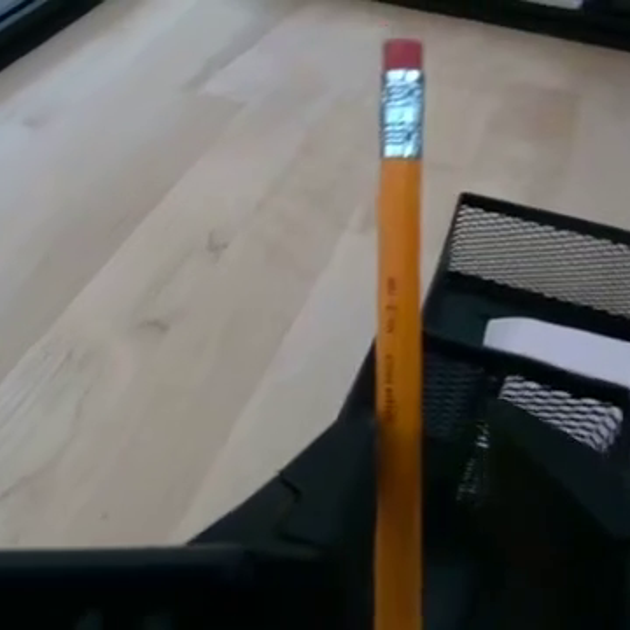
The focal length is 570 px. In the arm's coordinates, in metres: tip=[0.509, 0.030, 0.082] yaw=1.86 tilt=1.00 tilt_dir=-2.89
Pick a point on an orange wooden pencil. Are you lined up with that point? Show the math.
Orange wooden pencil: pixel (401, 298)
Going straight down, the gripper lands at: (427, 420)
Gap right in the image ≈ -0.008 m
Gap up in the image ≈ 0.010 m
Image right, in the arm's axes = (cos(yaw), sin(yaw)) = (cos(1.86), sin(1.86)) = (-0.285, 0.958)
Image up, in the arm's axes = (-sin(yaw), cos(yaw)) = (-0.958, -0.285)
Move = gap right × image right + gap up × image up = -0.008 × (-0.285, 0.958) + 0.010 × (-0.958, -0.285) = (-0.007, -0.011) m
Target = tip + move = (0.509, 0.030) + (-0.007, -0.011) = (0.502, 0.019) m
Length of the move = √((-0.007)² + (-0.011)²) = 0.013 m
Lined up (within 0.02 m)? 0.013 < 0.02, so yes
